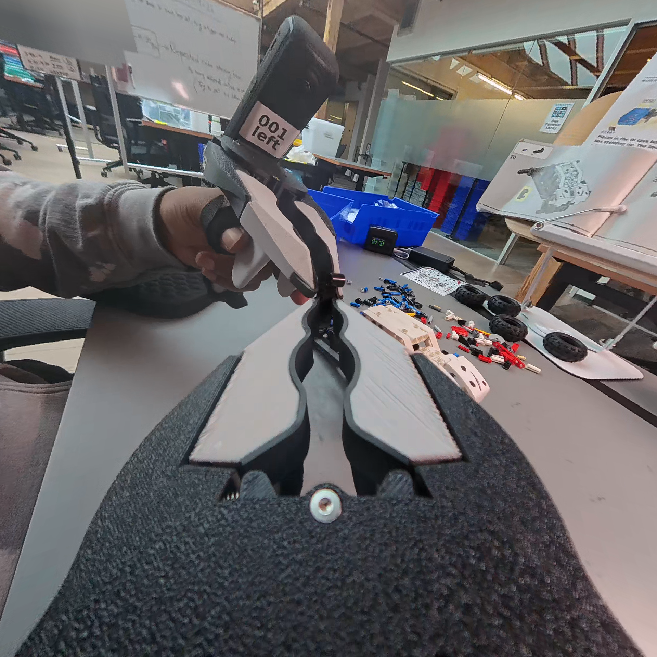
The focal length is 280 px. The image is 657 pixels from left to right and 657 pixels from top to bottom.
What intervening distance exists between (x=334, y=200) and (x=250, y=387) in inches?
28.02

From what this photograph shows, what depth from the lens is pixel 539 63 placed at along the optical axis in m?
3.418

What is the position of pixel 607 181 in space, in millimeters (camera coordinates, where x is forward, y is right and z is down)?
(397, 401, -212)

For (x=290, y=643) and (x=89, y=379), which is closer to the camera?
(x=290, y=643)

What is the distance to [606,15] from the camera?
267.2cm

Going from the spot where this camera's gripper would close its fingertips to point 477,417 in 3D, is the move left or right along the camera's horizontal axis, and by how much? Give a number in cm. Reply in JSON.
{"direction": "right", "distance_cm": 4.0}

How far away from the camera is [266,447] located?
66mm

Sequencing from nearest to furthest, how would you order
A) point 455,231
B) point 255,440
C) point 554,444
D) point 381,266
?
1. point 255,440
2. point 554,444
3. point 381,266
4. point 455,231

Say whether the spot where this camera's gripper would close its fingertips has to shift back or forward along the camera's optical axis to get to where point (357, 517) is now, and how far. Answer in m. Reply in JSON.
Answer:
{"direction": "back", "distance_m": 0.103}

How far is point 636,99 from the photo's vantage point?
403 millimetres

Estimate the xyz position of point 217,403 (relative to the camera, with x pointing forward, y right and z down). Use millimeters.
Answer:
(77, -31, 21)

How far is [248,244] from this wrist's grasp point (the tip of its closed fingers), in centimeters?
7.2

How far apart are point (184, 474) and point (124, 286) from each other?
32.1 cm

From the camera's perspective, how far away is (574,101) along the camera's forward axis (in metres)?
3.056

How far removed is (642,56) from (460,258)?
94.34 inches

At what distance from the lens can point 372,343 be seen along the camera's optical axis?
101 mm

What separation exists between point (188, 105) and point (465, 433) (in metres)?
2.664

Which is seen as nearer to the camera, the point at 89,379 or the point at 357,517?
the point at 357,517

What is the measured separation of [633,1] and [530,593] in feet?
15.632

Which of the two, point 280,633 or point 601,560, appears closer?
point 280,633

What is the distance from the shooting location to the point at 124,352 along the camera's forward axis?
0.877 feet

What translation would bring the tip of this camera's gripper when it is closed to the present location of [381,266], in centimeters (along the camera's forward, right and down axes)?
(48.4, 12.3, -13.0)

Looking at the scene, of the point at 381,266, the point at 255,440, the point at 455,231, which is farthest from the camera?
the point at 455,231

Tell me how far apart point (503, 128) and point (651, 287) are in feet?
12.126

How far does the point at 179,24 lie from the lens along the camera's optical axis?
1.714 meters

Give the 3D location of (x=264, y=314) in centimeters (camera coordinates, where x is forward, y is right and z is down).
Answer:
(37.3, -8.7, -1.9)

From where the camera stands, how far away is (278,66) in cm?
17.9
